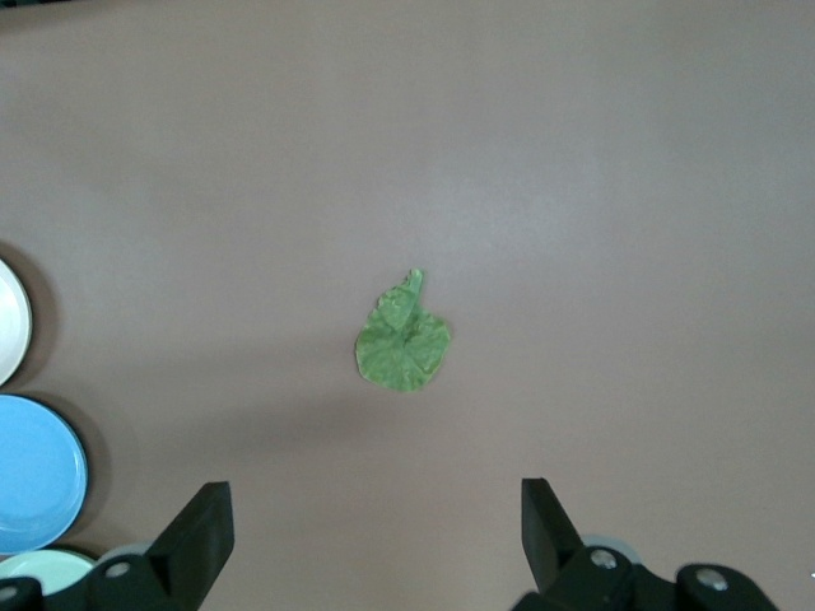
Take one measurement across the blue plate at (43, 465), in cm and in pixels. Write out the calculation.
True size: about 17.3 cm
Edge pixels: (43, 406), (43, 545)
Apparent size = 545 - 406 = 139 px
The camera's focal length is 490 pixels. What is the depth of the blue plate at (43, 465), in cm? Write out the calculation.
Depth = focal length * true size / apparent size = 490 * 17.3 / 139 = 61.0 cm
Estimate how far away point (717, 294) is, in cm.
59.5
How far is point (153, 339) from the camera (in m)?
0.609
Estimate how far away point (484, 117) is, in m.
0.583
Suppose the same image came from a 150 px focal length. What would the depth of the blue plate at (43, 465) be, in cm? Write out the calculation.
Depth = focal length * true size / apparent size = 150 * 17.3 / 139 = 18.7 cm
